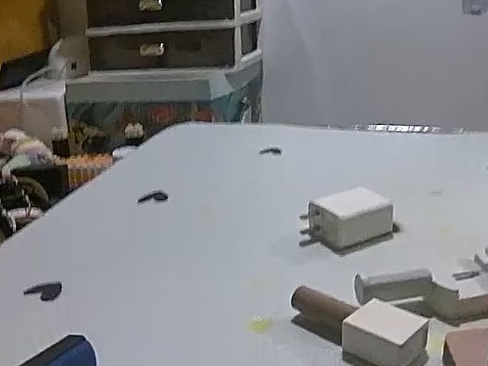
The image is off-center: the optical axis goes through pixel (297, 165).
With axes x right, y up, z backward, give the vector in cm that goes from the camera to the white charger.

(4.3, -1.1, -44.2)

